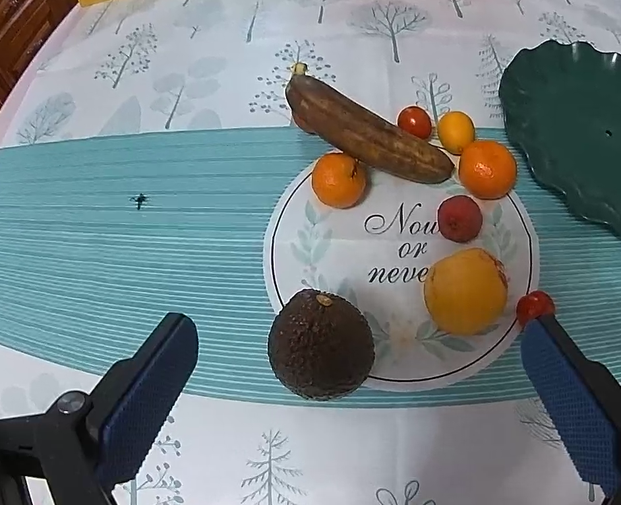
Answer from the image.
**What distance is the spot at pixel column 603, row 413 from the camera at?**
The camera is 6.2 centimeters from the spot at pixel column 603, row 413.

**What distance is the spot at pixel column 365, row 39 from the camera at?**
The camera is 38.9 centimeters from the spot at pixel column 365, row 39.

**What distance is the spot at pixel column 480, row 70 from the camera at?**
The camera is 35.3 centimeters from the spot at pixel column 480, row 70.

